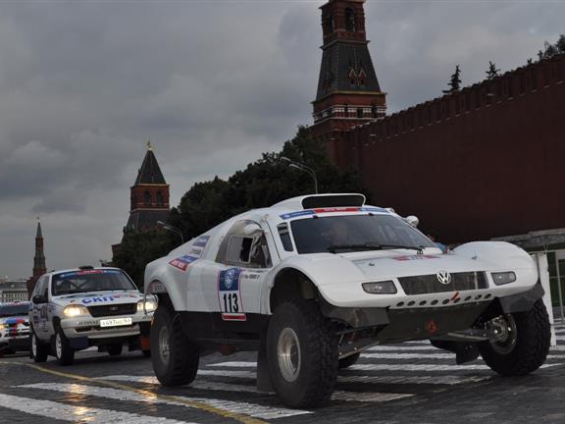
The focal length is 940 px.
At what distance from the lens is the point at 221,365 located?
12772 mm

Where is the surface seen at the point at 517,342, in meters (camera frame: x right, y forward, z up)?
(2.04, 8.15, -1.13)

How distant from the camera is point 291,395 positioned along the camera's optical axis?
7.35 metres

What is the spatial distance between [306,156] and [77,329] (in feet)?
166

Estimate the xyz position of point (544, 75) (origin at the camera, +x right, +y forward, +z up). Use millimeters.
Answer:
(14753, 52719, 7694)

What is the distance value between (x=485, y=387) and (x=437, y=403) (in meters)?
0.89

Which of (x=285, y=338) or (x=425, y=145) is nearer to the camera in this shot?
(x=285, y=338)

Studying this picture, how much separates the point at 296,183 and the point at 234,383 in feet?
175

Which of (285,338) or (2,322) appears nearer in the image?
(285,338)

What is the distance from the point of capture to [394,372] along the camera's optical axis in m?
9.80

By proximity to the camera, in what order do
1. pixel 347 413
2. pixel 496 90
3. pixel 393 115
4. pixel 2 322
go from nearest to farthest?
pixel 347 413 < pixel 2 322 < pixel 496 90 < pixel 393 115

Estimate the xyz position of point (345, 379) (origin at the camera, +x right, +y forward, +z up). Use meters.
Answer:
(0.65, 9.62, -1.72)

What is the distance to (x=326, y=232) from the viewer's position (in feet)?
27.7

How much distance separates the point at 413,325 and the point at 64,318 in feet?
32.1

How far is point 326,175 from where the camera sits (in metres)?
63.7

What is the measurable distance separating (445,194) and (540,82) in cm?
1135

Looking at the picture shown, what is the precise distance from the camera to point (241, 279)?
28.2 feet

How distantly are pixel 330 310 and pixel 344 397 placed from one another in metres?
1.19

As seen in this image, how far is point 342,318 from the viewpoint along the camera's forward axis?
7.13 meters

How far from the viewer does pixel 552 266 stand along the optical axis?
41525 mm

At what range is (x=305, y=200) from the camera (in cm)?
885

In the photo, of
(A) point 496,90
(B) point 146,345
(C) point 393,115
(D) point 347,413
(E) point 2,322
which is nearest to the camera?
(D) point 347,413

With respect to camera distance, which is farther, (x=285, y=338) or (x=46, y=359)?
(x=46, y=359)
